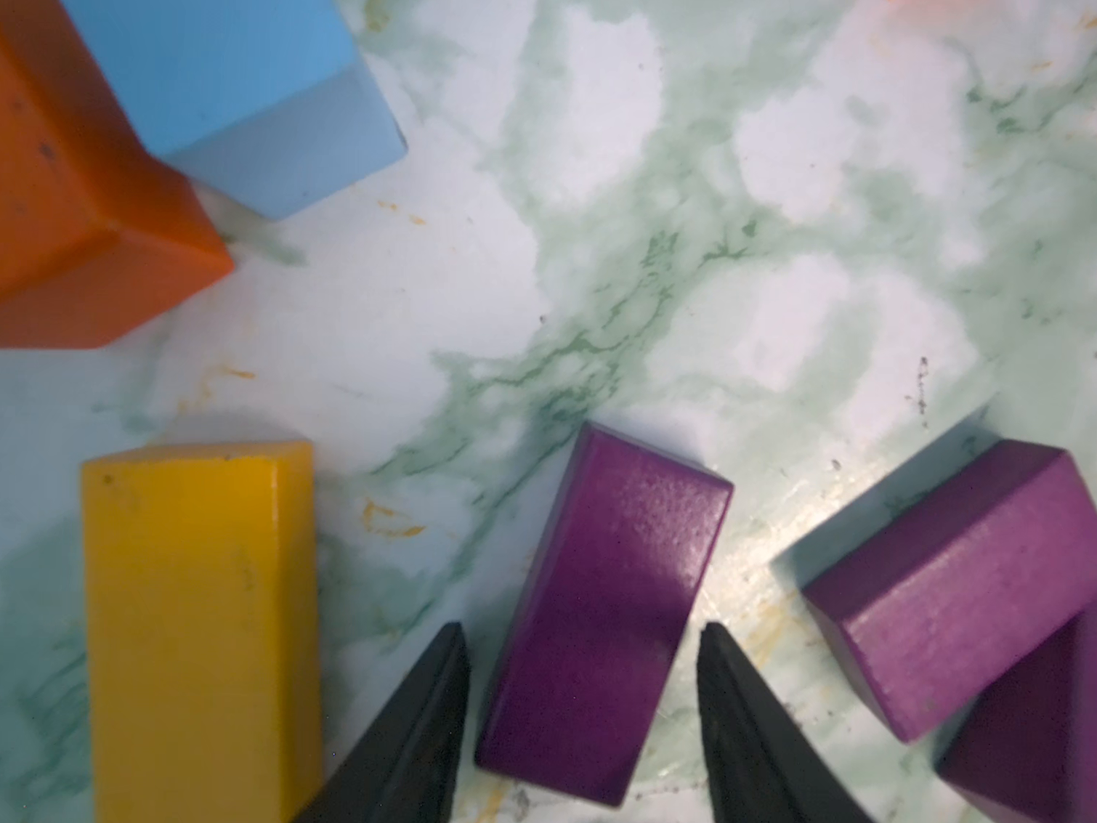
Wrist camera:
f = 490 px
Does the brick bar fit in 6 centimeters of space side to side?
Yes
